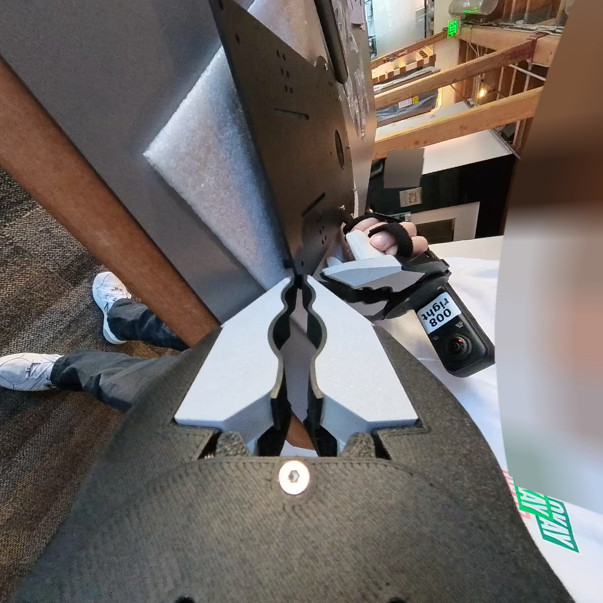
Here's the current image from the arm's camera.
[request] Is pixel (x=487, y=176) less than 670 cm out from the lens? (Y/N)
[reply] Y
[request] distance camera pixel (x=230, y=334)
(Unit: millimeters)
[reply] 92 mm
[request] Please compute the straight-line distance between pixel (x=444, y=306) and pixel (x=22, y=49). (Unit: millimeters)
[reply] 298 mm
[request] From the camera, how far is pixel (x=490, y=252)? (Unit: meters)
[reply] 2.935 m
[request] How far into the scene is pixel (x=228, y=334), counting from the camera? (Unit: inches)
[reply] 3.6 in
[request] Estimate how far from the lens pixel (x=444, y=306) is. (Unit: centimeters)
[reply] 26.0 cm
